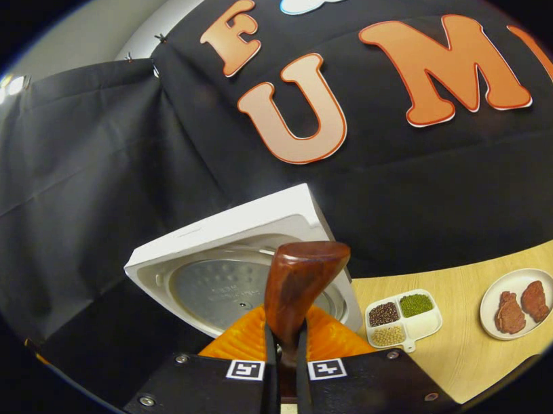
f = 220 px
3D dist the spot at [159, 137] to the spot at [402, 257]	96.6 cm
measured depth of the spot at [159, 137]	69.3 cm
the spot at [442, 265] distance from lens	50.6 cm
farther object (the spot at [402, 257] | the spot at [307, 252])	The spot at [402, 257]
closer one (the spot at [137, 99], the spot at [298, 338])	The spot at [298, 338]
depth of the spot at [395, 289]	46.4 cm
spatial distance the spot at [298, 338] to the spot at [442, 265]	66.0 cm
